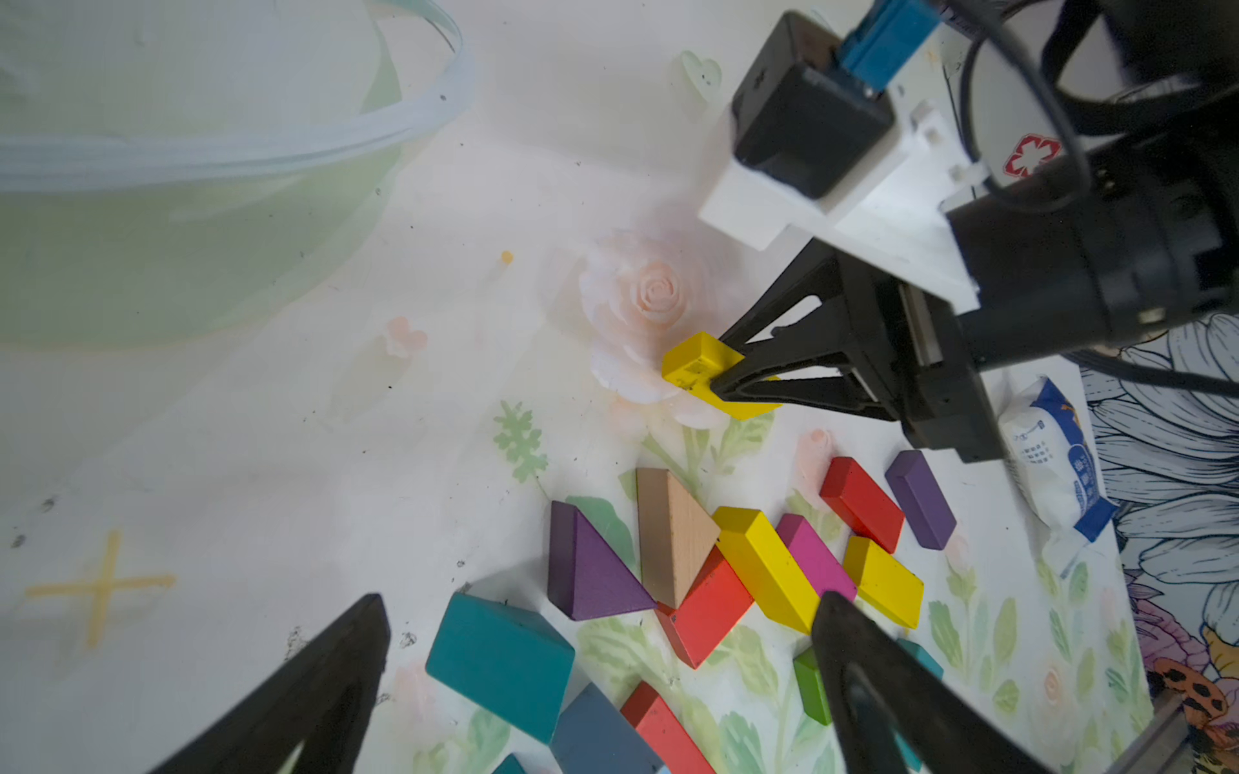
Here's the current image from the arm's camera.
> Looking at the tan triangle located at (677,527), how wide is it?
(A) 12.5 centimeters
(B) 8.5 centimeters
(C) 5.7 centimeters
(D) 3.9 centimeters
D
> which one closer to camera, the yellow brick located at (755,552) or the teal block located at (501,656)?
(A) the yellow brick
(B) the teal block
B
